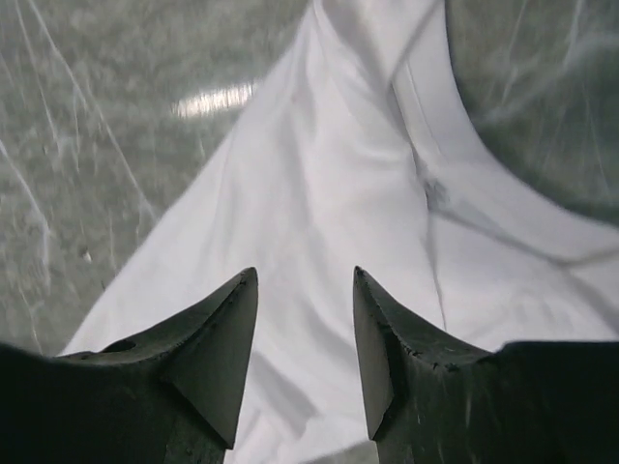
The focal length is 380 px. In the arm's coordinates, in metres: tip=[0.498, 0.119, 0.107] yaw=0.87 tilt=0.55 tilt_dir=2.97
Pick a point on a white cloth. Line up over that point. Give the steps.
White cloth: pixel (310, 192)
Spot straight below the gripper: (355, 203)
Error right in the picture ≈ -0.028 m
Error up in the picture ≈ 0.004 m
Picture right, in the arm's axes = (cos(yaw), sin(yaw)) = (cos(0.87), sin(0.87)) = (0.645, 0.764)
Picture up, in the arm's axes = (-sin(yaw), cos(yaw)) = (-0.764, 0.645)
Move = error right * picture right + error up * picture up = -0.028 * (0.645, 0.764) + 0.004 * (-0.764, 0.645) = (-0.021, -0.019) m
New position = tip + move = (0.498, 0.119) + (-0.021, -0.019) = (0.477, 0.100) m
Length of the move = sqrt((-0.021)^2 + (-0.019)^2) = 0.028 m
Lined up before moving (within 0.02 m)? 0.028 >= 0.02, so no
